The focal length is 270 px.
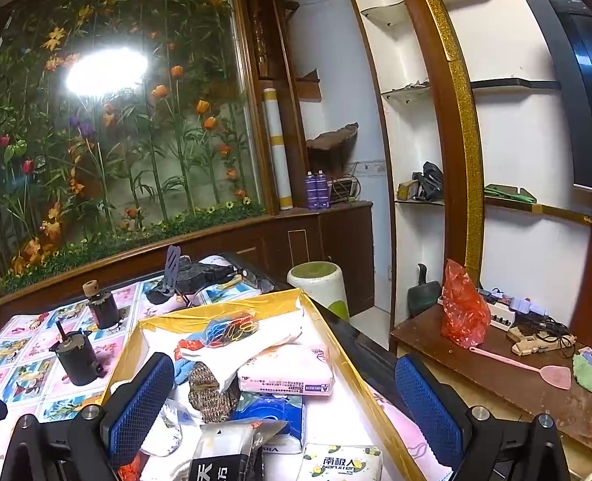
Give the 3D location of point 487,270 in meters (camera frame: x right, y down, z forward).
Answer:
(0.859, 0.102, 0.980)

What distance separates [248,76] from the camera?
4.546 feet

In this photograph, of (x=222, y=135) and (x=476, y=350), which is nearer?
(x=476, y=350)

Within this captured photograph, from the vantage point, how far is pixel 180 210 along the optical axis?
4.606ft

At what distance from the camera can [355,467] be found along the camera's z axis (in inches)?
4.89

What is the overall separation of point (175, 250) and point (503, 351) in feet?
3.441

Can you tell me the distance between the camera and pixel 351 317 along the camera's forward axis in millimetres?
1768

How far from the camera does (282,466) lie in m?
0.146

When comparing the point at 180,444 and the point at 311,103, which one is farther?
the point at 311,103

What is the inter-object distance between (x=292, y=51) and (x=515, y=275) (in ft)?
7.473

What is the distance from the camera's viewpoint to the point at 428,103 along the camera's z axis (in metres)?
1.073

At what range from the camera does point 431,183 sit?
109.5 cm

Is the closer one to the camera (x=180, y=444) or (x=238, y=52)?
(x=180, y=444)

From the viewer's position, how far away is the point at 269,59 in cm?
157.4

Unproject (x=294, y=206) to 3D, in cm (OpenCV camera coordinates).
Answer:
(-0.6, -22.3, 175.7)

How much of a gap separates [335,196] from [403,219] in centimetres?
50.5

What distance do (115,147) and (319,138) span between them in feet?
3.963
